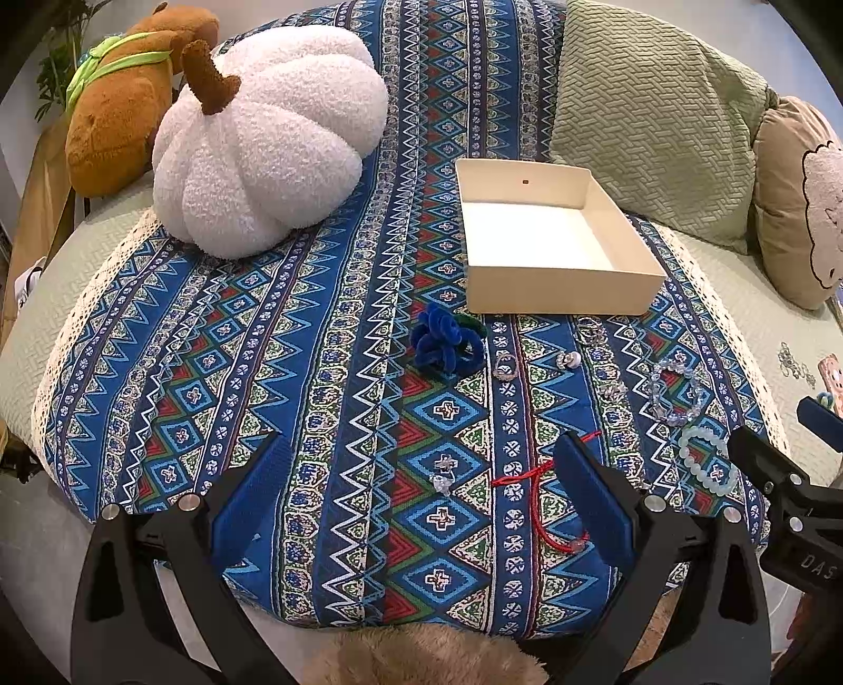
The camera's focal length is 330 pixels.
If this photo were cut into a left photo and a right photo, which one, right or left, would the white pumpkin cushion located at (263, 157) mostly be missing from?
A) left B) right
B)
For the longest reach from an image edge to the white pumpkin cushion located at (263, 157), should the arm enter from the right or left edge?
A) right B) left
A)
